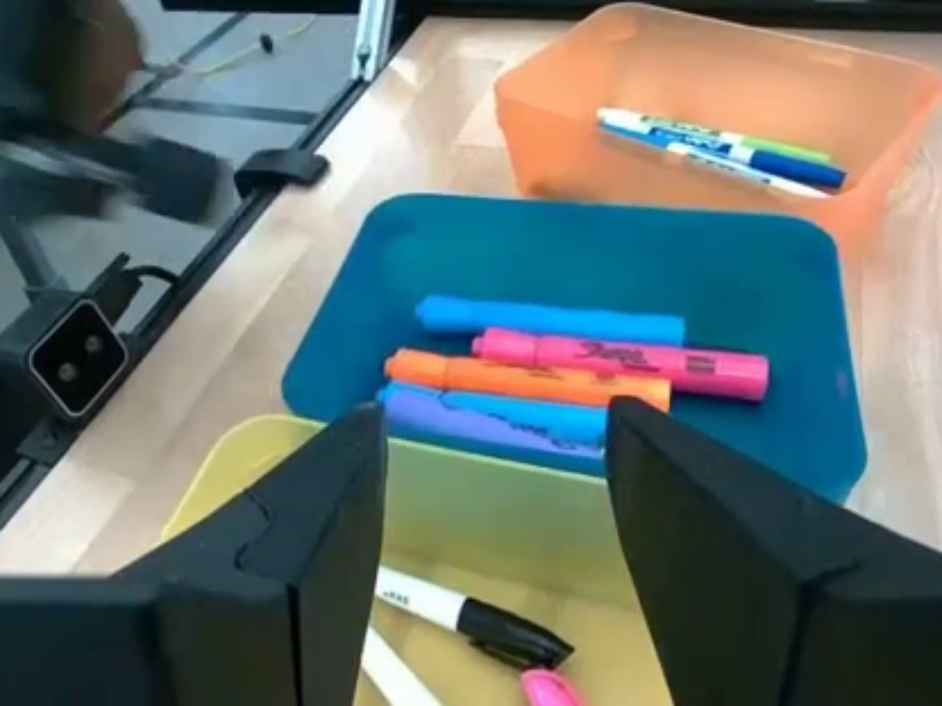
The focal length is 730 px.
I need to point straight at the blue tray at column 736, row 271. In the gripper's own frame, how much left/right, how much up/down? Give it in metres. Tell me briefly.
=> Move the gripper 0.117 m right and 0.037 m down.
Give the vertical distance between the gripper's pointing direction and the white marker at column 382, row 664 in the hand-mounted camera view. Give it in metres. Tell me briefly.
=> 0.140 m down in the wrist view.
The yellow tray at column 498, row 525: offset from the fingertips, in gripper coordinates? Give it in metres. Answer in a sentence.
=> Move the gripper 0.015 m right, 0.102 m down and 0.108 m forward.
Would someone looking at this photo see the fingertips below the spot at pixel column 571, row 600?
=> Nope.
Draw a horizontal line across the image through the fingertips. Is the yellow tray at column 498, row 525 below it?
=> Yep.
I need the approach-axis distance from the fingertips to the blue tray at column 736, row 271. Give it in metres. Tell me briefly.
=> I'd say 0.185 m.
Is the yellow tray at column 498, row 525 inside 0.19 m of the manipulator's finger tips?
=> Yep.
